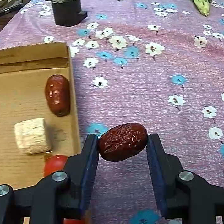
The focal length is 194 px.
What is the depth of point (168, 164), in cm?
8.8
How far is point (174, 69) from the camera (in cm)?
26.8
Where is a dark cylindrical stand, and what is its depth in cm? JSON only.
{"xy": [67, 7], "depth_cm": 32.4}
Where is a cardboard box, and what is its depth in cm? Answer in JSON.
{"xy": [6, 62], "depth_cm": 23.5}
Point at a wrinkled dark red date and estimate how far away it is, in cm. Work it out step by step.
Position in the image: (123, 141)
Edges: (116, 125), (129, 157)
Span in pixels = sqrt((129 - 116)^2 + (157 - 125)^2) = 35 px
True span ≈ 2.2 cm
Distance = focal length * true span / span in pixels = 194 * 2.2 / 35 = 12.2 cm
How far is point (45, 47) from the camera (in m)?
0.238
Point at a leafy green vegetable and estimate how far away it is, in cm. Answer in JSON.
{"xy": [199, 0], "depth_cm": 41.9}
